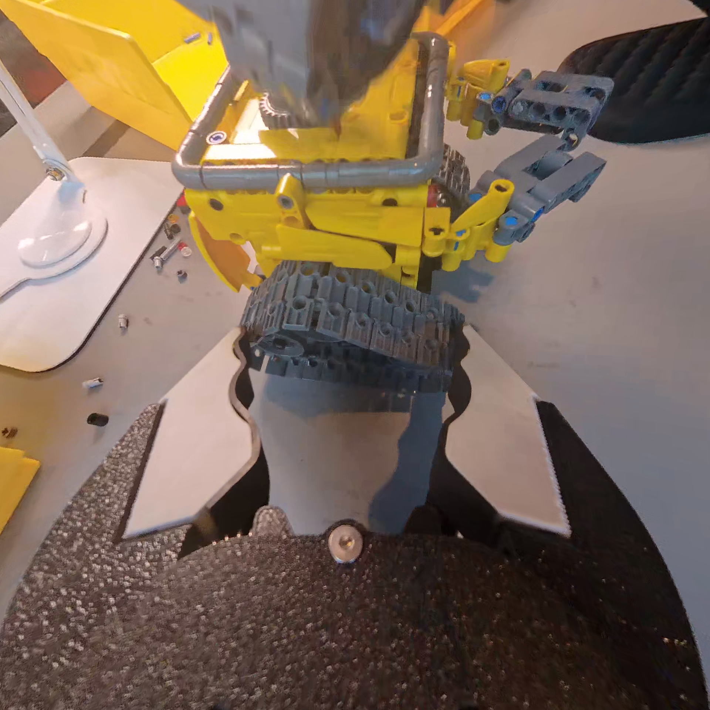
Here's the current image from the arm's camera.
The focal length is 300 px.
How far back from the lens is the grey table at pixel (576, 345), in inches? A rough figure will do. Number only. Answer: 7
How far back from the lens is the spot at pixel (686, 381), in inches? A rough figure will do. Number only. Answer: 6
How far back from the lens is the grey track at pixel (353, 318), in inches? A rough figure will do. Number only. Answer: 4
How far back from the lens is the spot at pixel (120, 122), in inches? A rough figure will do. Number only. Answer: 14
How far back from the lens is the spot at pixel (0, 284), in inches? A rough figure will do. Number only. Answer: 10
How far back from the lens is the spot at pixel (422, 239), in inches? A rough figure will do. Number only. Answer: 4
